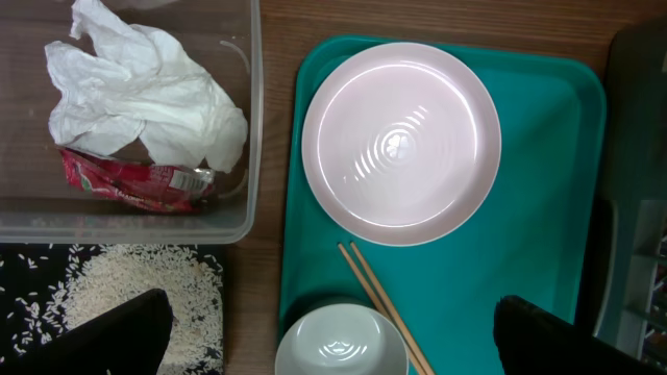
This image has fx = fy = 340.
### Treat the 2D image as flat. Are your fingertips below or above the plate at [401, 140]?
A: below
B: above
A: below

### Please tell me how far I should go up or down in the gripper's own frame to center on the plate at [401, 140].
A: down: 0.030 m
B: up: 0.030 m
A: down: 0.030 m

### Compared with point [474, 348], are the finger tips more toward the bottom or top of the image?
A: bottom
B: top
B: top

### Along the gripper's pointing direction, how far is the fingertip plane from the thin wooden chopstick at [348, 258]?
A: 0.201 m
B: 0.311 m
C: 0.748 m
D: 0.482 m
A: 0.201 m

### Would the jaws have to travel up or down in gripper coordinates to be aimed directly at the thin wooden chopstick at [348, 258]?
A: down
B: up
A: down

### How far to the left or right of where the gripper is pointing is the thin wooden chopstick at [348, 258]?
right: 0.014 m

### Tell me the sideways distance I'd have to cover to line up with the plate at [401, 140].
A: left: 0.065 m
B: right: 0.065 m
B: right: 0.065 m

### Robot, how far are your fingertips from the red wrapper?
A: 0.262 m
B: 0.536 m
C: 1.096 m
A: 0.262 m

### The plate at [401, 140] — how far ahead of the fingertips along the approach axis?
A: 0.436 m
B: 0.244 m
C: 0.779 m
B: 0.244 m

